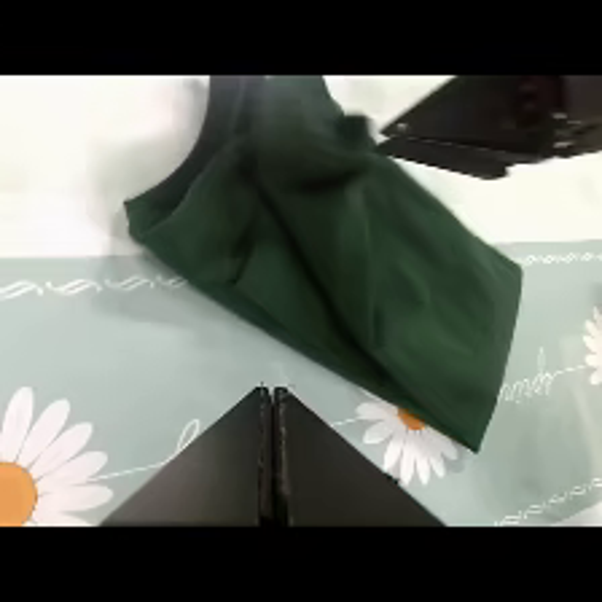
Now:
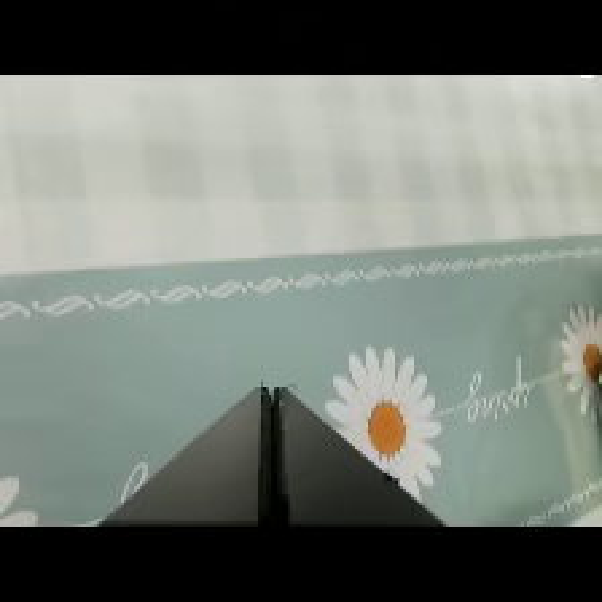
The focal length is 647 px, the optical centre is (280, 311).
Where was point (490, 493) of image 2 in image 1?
[510, 473]
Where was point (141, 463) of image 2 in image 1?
[192, 420]
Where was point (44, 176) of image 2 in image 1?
[116, 168]
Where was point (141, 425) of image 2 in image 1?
[193, 388]
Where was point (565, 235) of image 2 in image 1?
[592, 236]
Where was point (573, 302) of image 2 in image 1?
[598, 300]
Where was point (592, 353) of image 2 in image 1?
out of view
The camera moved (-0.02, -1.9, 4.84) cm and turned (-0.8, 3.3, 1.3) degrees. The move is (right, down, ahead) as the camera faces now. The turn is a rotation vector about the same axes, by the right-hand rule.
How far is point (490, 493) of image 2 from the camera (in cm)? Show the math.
In image 1: (510, 473)
Lens distortion: small
With the camera's turn undone = (510, 473) rotated by (0.8, -3.3, -1.3) degrees = (472, 456)
Shift in y = 456 - 493 = -37 px
Pixels from centre = 456 - 311 = 145 px
Depth = (focal length * move down - pixels from centre * move ahead) / shift = (647 * (-1.9) - 145 * 4.84) / (-37) = (-1229.3 - 701.8) / (-37) = -1931.1 / (-37) = 52.2 cm
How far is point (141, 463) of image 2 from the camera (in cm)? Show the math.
In image 1: (192, 420)
Lens distortion: small
With the camera's turn undone = (192, 420) rotated by (0.8, -3.3, -1.3) degrees = (156, 414)
Shift in y = 414 - 463 = -49 px
Pixels from centre = 414 - 311 = 103 px
Depth = (focal length * move down - pixels from centre * move ahead) / shift = (647 * (-1.9) - 103 * 4.84) / (-49) = (-1229.3 - 498.52) / (-49) = -1727.82 / (-49) = 35.3 cm
